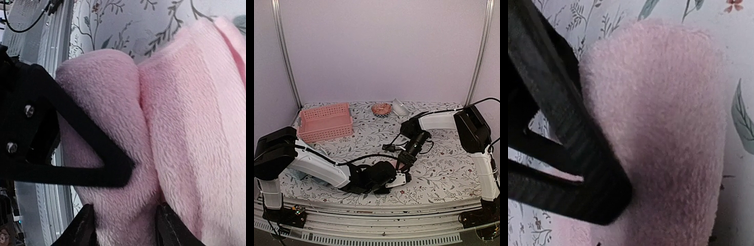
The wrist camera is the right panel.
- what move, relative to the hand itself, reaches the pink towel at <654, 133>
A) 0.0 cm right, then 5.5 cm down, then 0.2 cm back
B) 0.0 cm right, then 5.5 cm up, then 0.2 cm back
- B)
